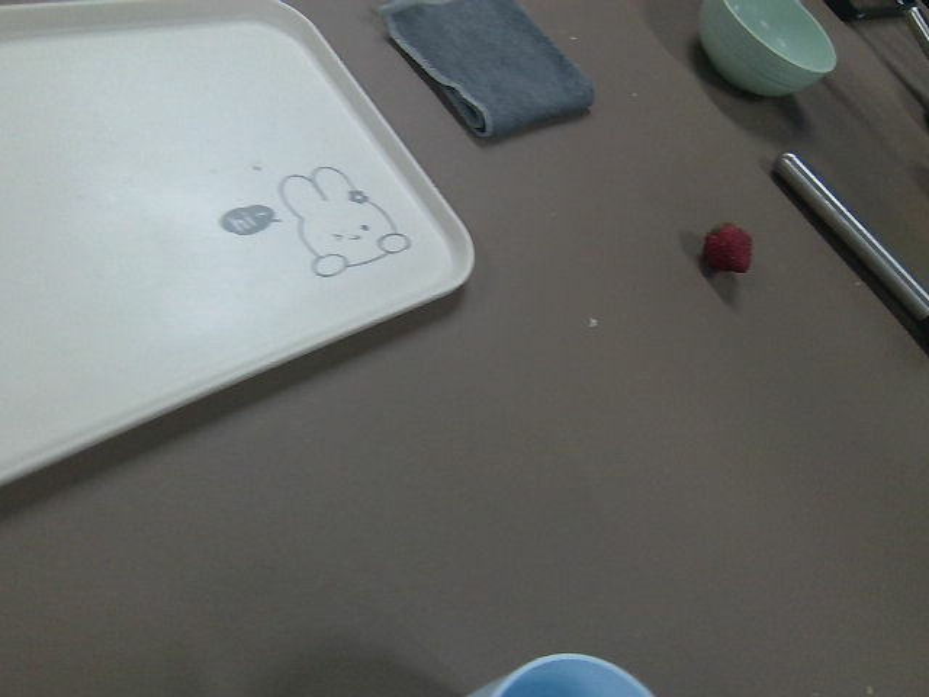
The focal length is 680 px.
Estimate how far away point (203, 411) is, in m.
0.28
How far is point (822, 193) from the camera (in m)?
0.55
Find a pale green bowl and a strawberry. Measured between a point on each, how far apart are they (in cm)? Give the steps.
Pale green bowl: pixel (749, 42), depth: about 56.1 cm
Strawberry: pixel (727, 246), depth: about 45.0 cm
Gap in the image plane: about 19.7 cm
Depth gap = 56.1 - 45.0 = 11.1 cm
Total distance = sqrt(gap in the image plane^2 + depth gap^2) = sqrt(19.7^2 + 11.1^2) = 22.6 cm
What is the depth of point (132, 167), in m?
0.32
